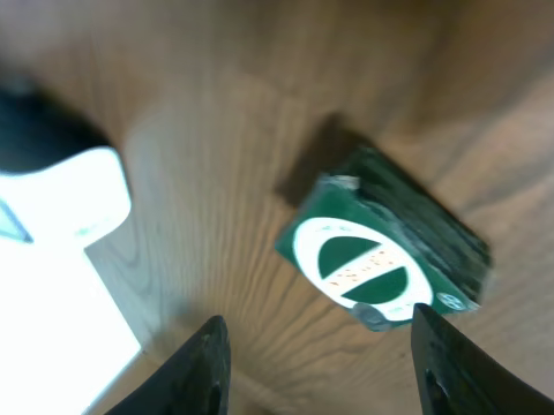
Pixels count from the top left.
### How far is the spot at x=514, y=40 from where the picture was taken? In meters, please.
0.083

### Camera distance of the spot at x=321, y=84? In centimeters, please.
12.5

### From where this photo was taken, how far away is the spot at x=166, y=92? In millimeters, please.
180

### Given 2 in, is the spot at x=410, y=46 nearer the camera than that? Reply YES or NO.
NO

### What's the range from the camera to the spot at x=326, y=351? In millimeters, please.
276

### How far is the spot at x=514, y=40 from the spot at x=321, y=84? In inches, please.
2.3

